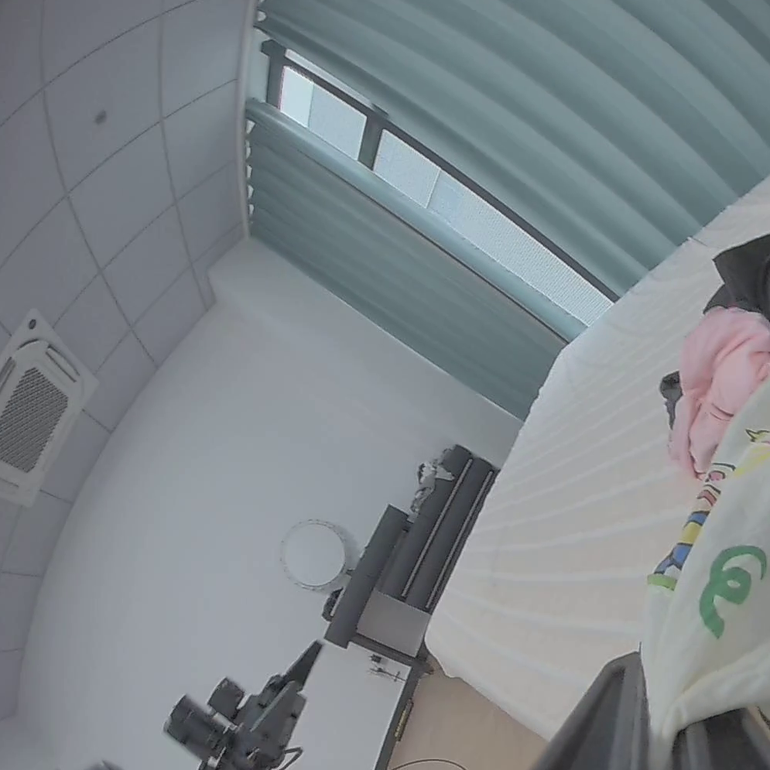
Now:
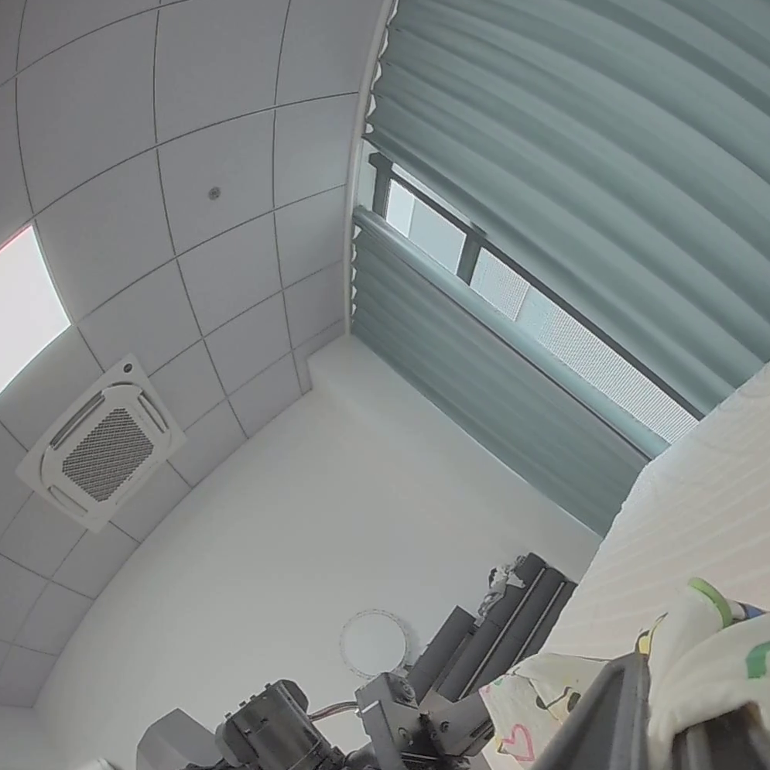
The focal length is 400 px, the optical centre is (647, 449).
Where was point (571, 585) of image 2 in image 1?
[495, 471]
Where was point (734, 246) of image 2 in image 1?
[651, 125]
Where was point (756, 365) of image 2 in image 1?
[668, 248]
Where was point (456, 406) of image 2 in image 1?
[367, 301]
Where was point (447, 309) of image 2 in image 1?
[351, 199]
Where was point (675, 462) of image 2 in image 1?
[588, 346]
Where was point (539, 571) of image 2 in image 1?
[466, 463]
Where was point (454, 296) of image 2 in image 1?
[357, 184]
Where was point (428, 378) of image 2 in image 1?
[335, 275]
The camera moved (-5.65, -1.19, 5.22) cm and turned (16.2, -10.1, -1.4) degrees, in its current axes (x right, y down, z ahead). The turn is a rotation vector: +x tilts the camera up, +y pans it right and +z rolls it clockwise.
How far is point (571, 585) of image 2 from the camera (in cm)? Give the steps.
Same point in image 1: (495, 471)
Lens distortion: small
Corrected for the turn = (495, 471) rotated by (-16.2, 10.1, 1.4) degrees = (564, 583)
Disparity in x = 564 - 571 = -7 px, too small to triangulate
Depth by eye ~ 296.7 cm
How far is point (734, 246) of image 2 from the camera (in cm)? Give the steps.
Same point in image 1: (651, 125)
Lens distortion: too large to triangulate
Depth by eye ~ 145.8 cm
